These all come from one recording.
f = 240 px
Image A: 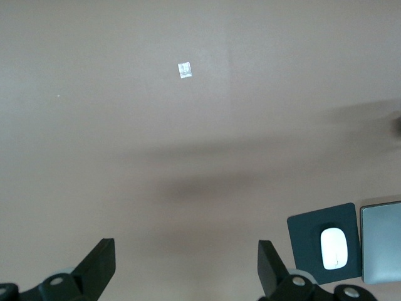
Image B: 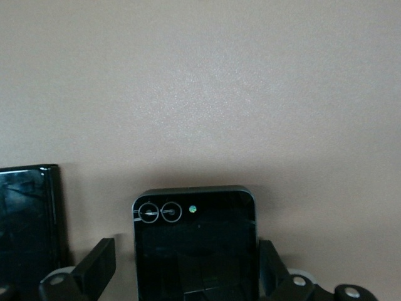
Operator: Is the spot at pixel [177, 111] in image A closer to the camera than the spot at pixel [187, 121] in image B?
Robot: no
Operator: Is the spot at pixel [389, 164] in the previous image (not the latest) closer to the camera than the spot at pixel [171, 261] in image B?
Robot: no
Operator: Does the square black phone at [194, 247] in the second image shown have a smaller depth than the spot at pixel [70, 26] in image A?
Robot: yes
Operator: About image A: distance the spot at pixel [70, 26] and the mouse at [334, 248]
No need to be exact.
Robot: around 766 millimetres
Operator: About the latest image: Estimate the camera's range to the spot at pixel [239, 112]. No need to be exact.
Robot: around 152 millimetres
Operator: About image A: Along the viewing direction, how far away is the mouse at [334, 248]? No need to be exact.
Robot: around 576 millimetres
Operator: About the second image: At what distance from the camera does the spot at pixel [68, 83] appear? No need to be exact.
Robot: around 153 millimetres
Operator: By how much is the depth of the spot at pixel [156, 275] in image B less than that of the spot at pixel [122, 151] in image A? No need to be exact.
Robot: 413 millimetres
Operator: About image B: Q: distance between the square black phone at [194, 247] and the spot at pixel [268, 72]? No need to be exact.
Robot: around 114 millimetres
